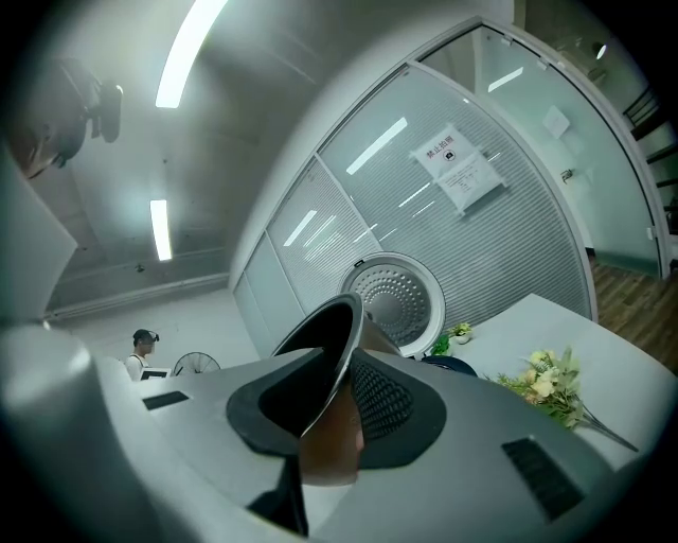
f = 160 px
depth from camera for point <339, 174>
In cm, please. 114.6 cm
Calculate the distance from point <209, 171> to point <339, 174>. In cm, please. 217.7 cm
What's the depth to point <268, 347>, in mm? 2534 mm
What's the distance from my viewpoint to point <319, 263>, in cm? 143.2 cm
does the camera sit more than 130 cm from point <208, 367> yes
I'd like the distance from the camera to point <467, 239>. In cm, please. 74.1 cm
